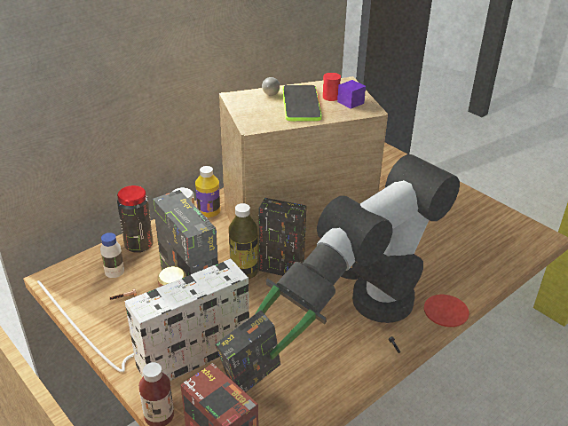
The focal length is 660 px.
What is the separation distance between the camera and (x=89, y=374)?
1831 mm

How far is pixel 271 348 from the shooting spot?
3.635 ft

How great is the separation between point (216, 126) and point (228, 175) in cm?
25.2

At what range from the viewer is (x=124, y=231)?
1.47 metres

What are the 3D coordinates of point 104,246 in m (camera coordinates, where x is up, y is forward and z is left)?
(-0.070, 1.395, 0.377)

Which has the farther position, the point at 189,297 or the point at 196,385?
the point at 189,297

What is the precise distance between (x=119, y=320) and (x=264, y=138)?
466mm

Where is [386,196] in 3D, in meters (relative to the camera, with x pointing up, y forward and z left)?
(0.030, 1.234, -0.190)

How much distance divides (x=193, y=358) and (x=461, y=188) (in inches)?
34.58

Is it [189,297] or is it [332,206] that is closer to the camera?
[189,297]

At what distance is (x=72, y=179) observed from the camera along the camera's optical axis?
1.50 metres

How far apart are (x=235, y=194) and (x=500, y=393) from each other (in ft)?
4.07

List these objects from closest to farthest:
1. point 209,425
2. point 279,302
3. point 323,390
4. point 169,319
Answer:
point 209,425 → point 169,319 → point 323,390 → point 279,302

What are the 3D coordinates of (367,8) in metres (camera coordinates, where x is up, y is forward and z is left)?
(0.748, 2.432, -0.307)

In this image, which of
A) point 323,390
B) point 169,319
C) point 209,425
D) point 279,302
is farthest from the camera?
point 279,302

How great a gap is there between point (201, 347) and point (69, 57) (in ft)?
2.13

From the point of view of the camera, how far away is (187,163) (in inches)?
67.54

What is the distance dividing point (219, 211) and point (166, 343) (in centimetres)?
53.1

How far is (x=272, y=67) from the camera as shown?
1.76 m

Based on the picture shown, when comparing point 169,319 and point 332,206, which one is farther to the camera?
point 332,206

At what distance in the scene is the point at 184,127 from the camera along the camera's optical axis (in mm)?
1651

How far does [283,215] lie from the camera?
1351 millimetres

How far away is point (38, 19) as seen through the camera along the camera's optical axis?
4.204ft
